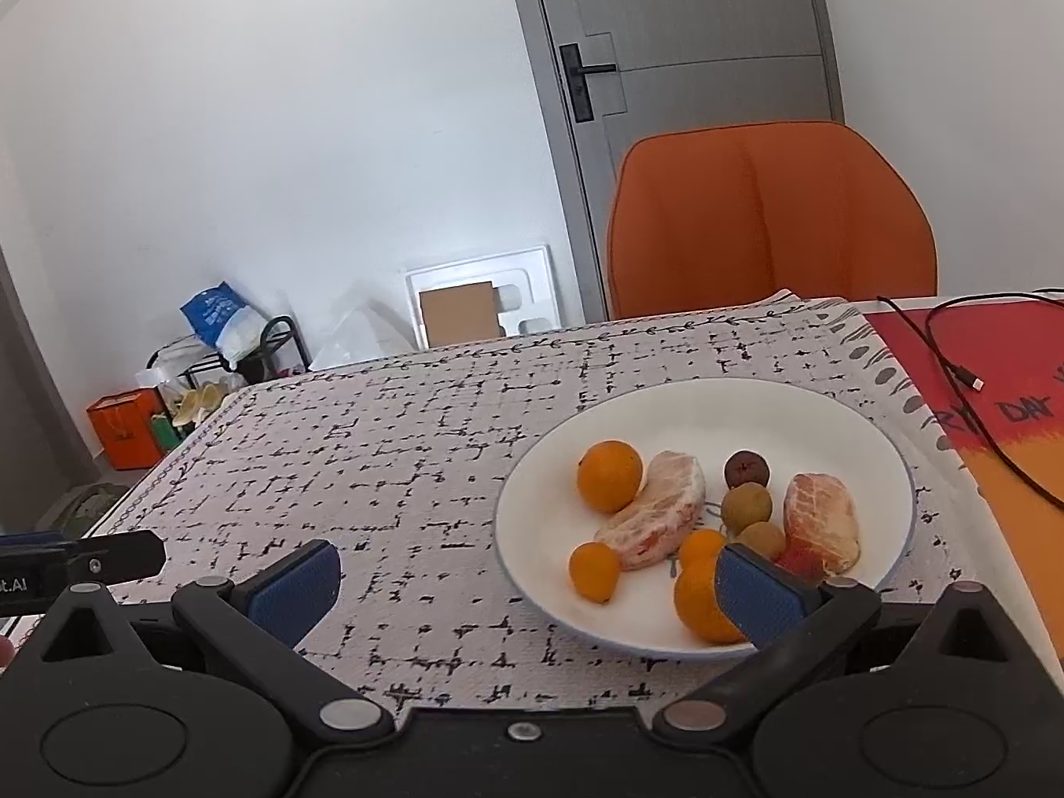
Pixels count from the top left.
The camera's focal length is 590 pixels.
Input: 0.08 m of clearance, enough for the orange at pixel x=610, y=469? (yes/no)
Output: Yes.
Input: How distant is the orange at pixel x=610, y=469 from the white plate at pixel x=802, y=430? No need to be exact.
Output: They're about 0.11 m apart.
